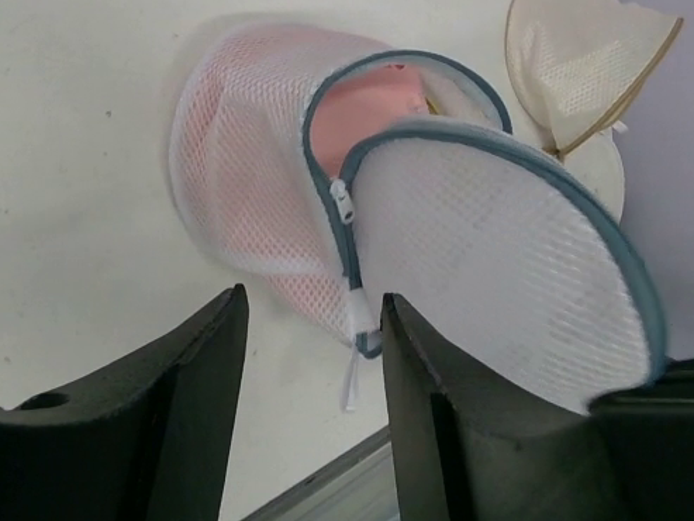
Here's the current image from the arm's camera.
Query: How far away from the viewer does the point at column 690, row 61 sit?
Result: About 63.7cm.
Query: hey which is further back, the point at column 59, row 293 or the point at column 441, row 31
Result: The point at column 441, row 31.
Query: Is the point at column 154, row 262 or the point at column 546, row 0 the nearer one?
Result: The point at column 154, row 262.
